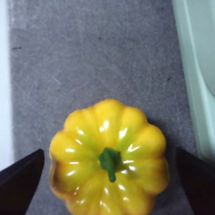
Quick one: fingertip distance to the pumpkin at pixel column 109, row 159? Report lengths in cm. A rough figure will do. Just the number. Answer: 1
